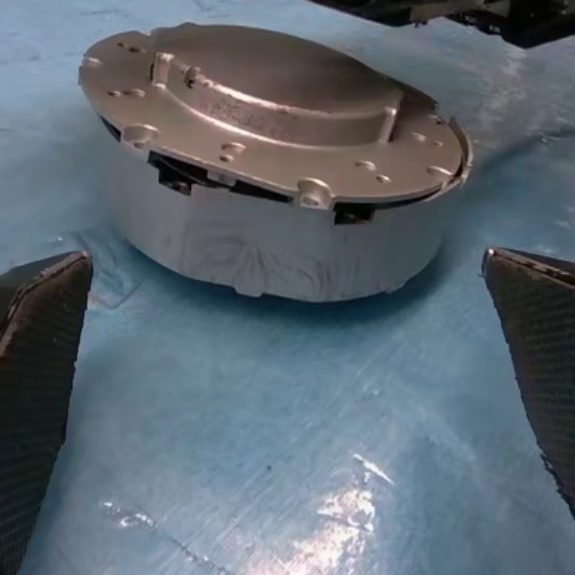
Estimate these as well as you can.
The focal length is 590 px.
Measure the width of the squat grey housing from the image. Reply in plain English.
From the image, the width of the squat grey housing is estimated at 7.8 cm.
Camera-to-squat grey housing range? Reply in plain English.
The distance between the lens and the squat grey housing is 11.2 cm.
